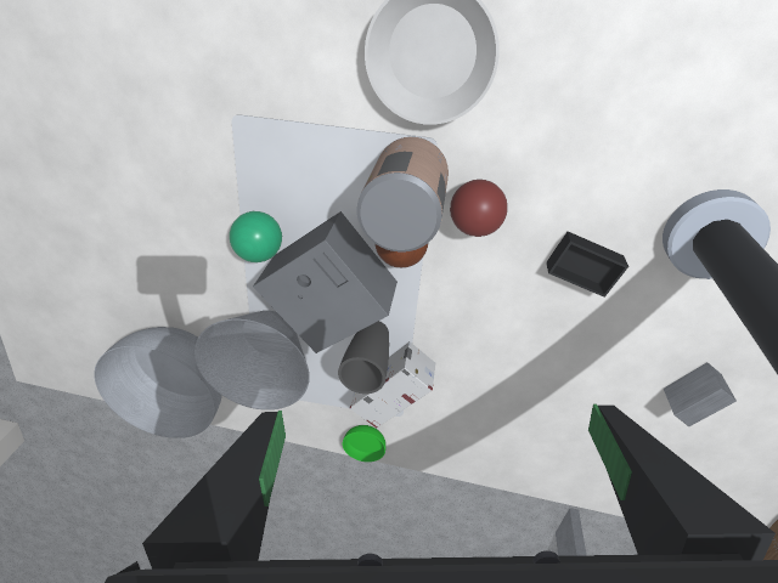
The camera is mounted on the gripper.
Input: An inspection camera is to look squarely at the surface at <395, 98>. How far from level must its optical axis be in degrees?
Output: 42
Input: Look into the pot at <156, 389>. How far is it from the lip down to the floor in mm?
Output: 64
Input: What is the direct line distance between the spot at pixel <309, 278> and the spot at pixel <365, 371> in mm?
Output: 143
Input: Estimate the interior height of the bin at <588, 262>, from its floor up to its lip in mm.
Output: 21
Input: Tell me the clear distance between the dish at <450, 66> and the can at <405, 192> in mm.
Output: 19
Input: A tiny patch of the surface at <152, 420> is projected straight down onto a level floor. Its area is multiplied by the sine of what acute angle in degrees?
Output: 6
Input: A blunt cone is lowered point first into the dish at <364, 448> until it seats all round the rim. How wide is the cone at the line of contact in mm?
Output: 61
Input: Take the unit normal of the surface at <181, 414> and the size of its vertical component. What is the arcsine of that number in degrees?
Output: 17
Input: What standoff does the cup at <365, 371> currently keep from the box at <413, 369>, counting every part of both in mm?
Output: 14
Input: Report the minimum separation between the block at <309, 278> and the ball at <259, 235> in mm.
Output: 6
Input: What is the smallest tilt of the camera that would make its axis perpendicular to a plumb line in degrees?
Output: 56
